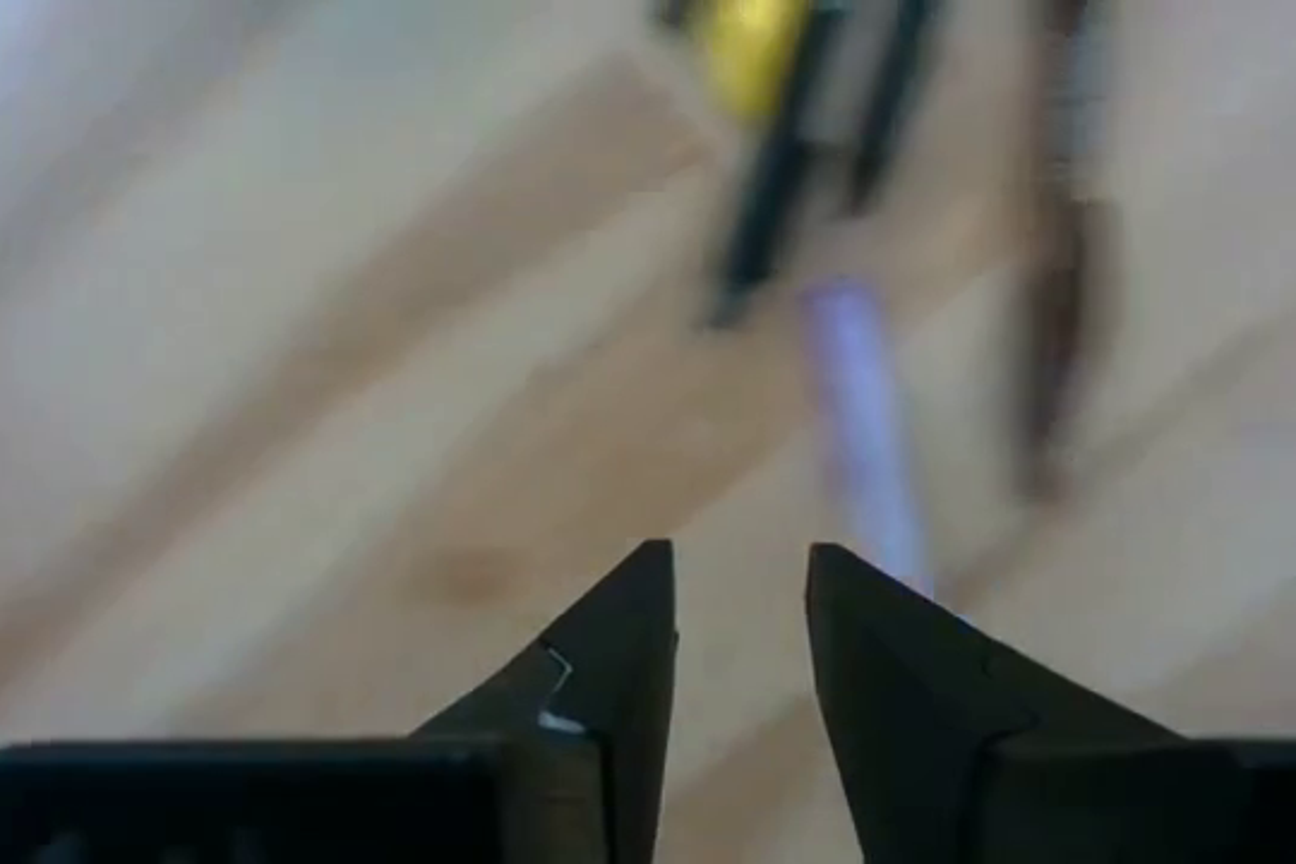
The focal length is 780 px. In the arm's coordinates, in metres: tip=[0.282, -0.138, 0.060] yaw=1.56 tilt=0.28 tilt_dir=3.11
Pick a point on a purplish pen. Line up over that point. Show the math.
Purplish pen: pixel (865, 445)
Where the gripper would land: (714, 499)
Error right in the image: about 0.034 m
Error up in the image: about 0.012 m
Image right, in the arm's axes = (cos(yaw), sin(yaw)) = (cos(1.56), sin(1.56)) = (0.011, 1.000)
Image up, in the arm's axes = (-sin(yaw), cos(yaw)) = (-1.000, 0.011)
Move = error right * image right + error up * image up = 0.034 * (0.011, 1.000) + 0.012 * (-1.000, 0.011) = (-0.012, 0.034) m
Target = tip + move = (0.282, -0.138) + (-0.012, 0.034) = (0.270, -0.104) m
Length of the move = sqrt((-0.012)^2 + 0.034^2) = 0.036 m
Lined up before the move (within 0.02 m)? 0.036 >= 0.02, so no
